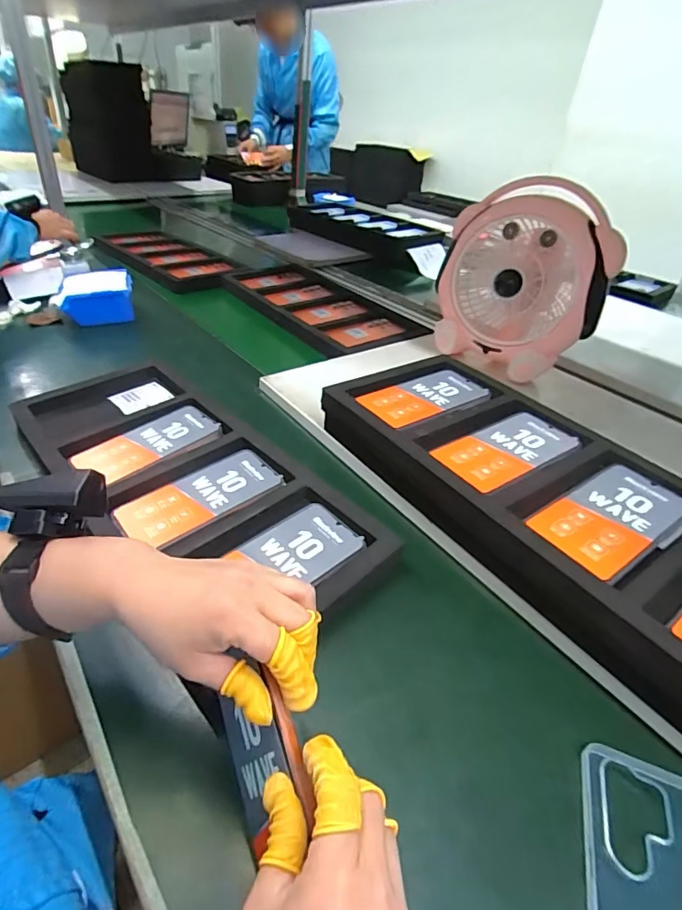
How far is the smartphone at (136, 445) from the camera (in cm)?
57.5
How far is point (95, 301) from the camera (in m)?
0.864
